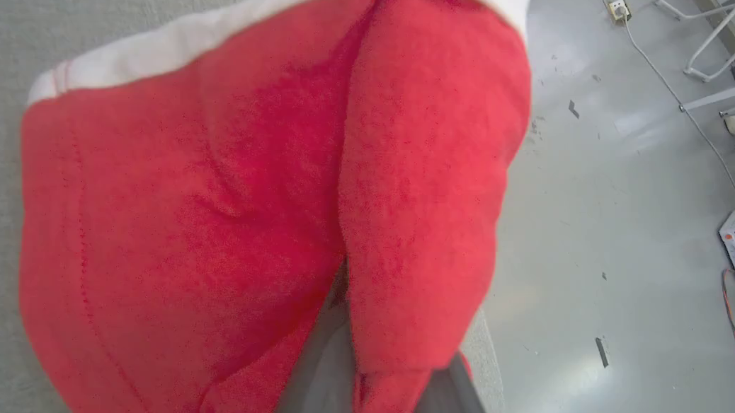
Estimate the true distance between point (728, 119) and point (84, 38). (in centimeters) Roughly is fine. approx 314 centimeters
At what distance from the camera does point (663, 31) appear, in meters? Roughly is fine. 1.97 meters or so.
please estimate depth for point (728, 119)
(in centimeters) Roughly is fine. Roughly 214 centimeters from the viewpoint.
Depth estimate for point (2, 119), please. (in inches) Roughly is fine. Roughly 5 inches from the viewpoint.
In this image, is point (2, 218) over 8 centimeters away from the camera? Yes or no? yes
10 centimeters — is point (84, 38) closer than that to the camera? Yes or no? no
